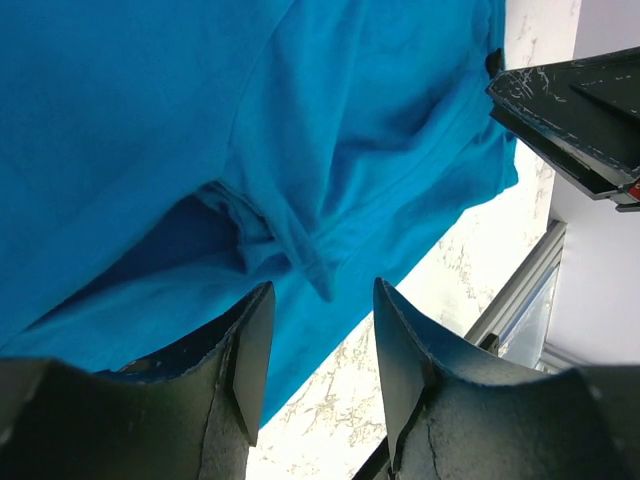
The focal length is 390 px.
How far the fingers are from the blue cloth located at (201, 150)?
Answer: about 66 mm
